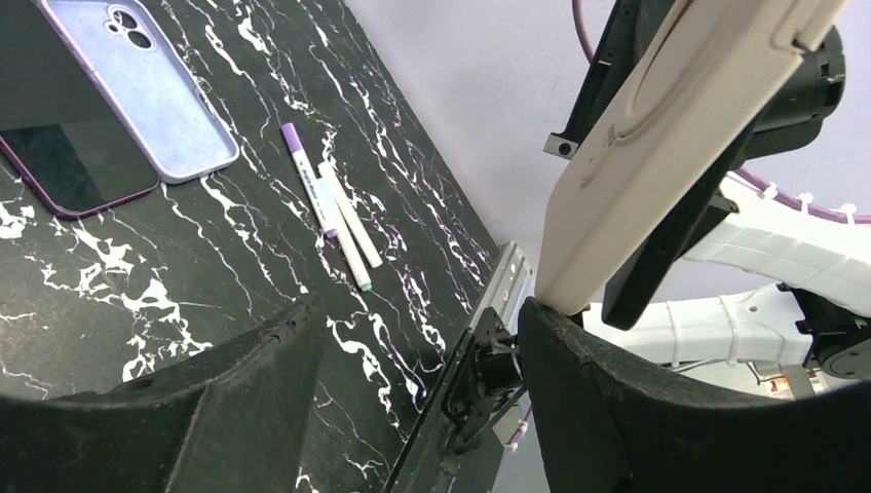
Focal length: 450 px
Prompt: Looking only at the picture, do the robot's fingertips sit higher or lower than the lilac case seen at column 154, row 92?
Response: lower

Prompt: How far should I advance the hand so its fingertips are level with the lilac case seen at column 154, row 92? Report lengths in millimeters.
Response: ~231 millimeters

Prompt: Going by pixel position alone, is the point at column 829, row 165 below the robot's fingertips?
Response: no

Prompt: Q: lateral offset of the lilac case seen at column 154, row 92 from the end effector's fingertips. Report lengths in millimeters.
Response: left 210 millimeters

